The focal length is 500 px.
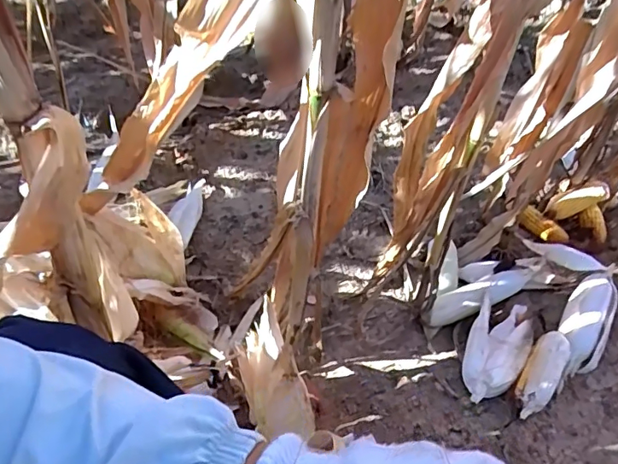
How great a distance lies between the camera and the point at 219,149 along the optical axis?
120.5 centimetres

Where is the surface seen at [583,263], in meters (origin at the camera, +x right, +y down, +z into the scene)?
(0.560, 0.065, 1.006)

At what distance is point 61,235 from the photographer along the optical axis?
39.9 centimetres

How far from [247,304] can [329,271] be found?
202 millimetres

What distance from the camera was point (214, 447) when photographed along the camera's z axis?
23.3 centimetres

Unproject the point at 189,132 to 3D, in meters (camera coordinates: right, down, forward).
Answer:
(-0.270, -0.227, 1.141)

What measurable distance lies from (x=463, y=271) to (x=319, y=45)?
2.425 feet

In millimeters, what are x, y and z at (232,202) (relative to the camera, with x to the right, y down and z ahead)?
(-167, -63, 1097)

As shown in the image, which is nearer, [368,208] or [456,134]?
[456,134]

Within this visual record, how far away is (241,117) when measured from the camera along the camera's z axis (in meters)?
1.149

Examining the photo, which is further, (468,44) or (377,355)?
(377,355)

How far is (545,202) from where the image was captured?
4.249 ft

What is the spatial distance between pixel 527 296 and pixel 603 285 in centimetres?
14.2

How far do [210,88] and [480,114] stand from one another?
1.948ft

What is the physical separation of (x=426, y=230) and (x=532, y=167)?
1.011 feet

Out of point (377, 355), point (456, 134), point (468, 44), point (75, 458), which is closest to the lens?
point (75, 458)

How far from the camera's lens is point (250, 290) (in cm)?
92.7

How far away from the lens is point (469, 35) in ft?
2.031

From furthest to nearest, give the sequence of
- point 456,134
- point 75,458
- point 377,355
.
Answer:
point 377,355
point 456,134
point 75,458

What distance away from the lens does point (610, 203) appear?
1336 mm

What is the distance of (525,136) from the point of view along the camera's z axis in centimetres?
104.0

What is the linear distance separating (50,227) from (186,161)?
77.3cm

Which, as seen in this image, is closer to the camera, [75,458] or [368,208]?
[75,458]
